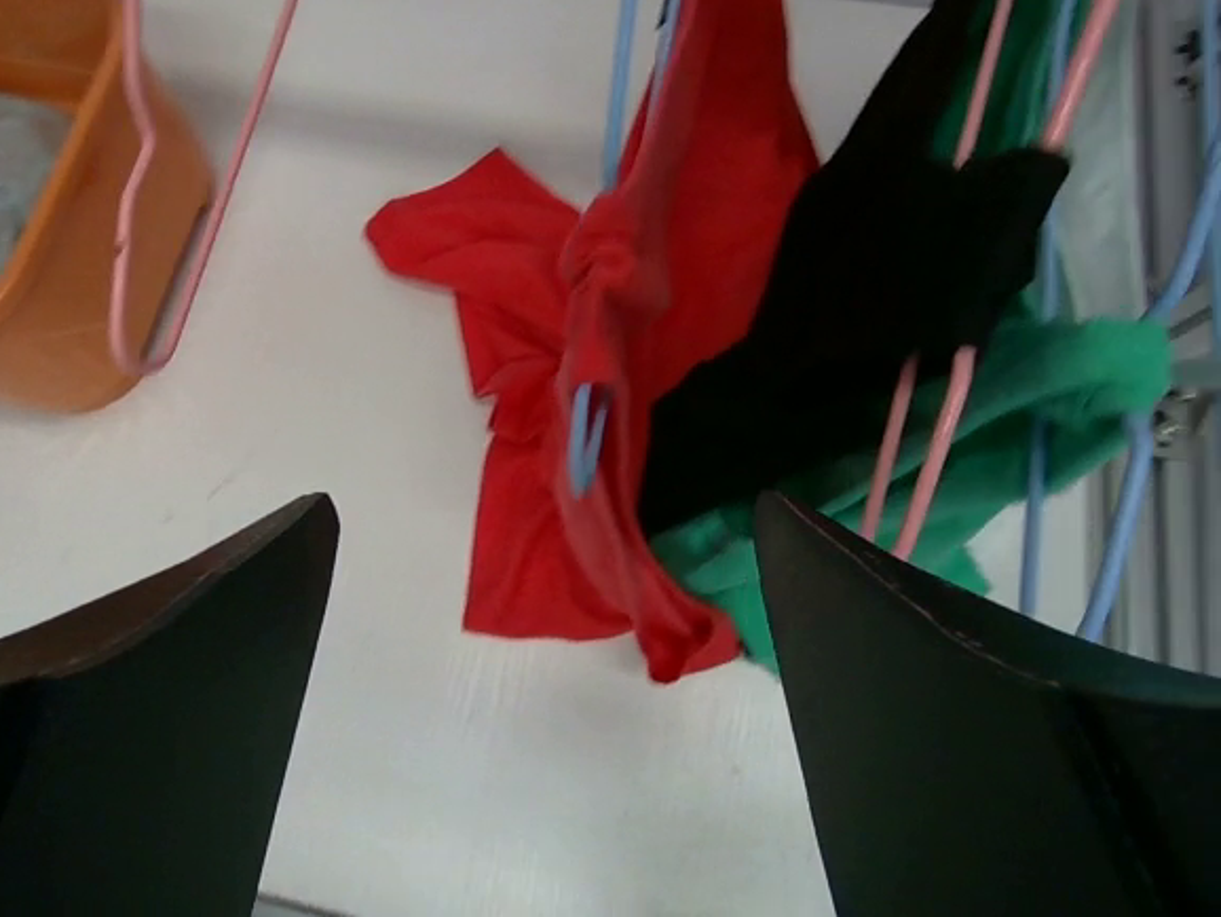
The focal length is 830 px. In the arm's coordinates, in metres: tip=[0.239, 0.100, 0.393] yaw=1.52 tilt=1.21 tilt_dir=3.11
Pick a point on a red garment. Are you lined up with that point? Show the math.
Red garment: at (617, 294)
Where the gripper would land if lowered vertically: (580, 647)
Gap right in the picture ≈ 0.018 m
Gap up in the picture ≈ 0.067 m
Picture right, in the arm's axes = (cos(yaw), sin(yaw)) = (cos(1.52), sin(1.52)) = (0.051, 0.999)
Picture up, in the arm's axes = (-sin(yaw), cos(yaw)) = (-0.999, 0.051)
Move = gap right × picture right + gap up × picture up = 0.018 × (0.051, 0.999) + 0.067 × (-0.999, 0.051) = (-0.066, 0.021) m
Goal = tip + move = (0.239, 0.100) + (-0.066, 0.021) = (0.173, 0.121) m
Distance to move = √((-0.066)² + 0.021²) = 0.069 m
Lined up (within 0.02 m)? 0.069 ≥ 0.02, so no
